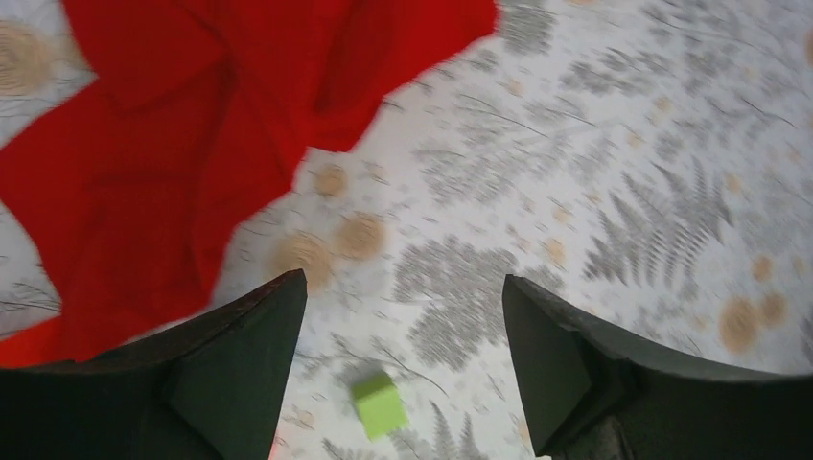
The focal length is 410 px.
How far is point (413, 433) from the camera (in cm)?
27.0
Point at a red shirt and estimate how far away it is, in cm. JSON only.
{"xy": [144, 172], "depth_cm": 21.3}
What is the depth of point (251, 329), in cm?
10.1
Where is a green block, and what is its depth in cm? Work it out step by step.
Location: (379, 404)
Opposite edges: (366, 377), (391, 432)
Size in the image = sqrt((391 - 366)**2 + (432 - 377)**2) = 60 px
Real size ~ 3.6 cm
Distance = focal length * real size / size in the image = 410 * 3.6 / 60 = 24.6 cm
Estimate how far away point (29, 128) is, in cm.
20.0
